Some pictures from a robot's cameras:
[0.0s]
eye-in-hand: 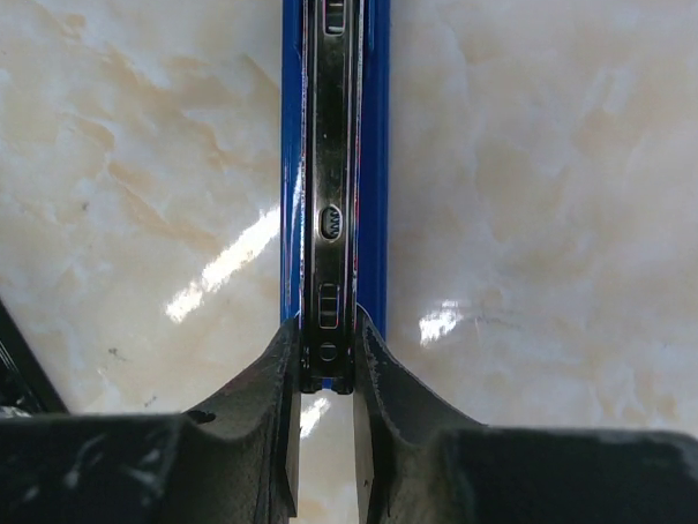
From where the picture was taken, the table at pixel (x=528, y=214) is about 0.151 meters away.
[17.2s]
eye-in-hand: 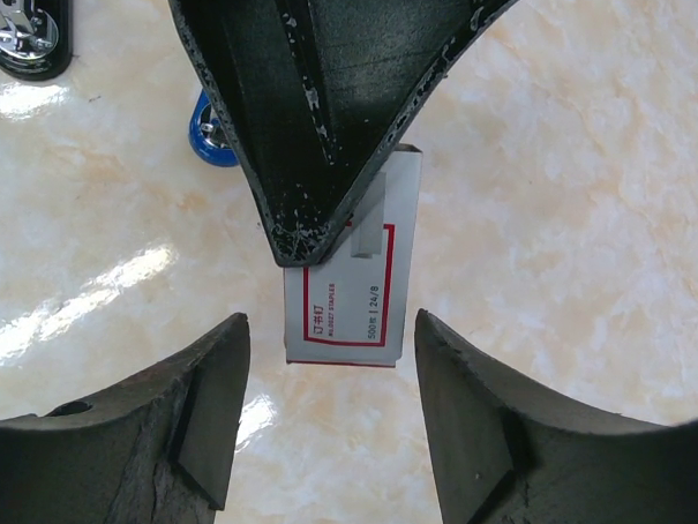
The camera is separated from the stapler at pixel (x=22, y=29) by 0.214 meters.
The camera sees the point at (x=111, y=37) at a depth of 0.241 meters.
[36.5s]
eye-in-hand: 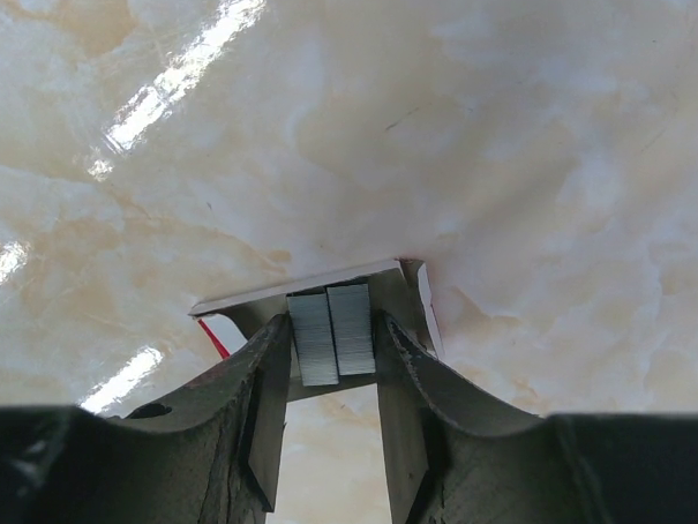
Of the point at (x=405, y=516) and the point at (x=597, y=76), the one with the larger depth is the point at (x=597, y=76).
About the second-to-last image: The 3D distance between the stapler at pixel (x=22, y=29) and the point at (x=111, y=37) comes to 0.040 meters.
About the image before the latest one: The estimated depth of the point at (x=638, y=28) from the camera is 0.378 meters.
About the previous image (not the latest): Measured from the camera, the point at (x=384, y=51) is 0.098 meters away.
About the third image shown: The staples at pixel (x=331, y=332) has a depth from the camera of 0.151 meters.
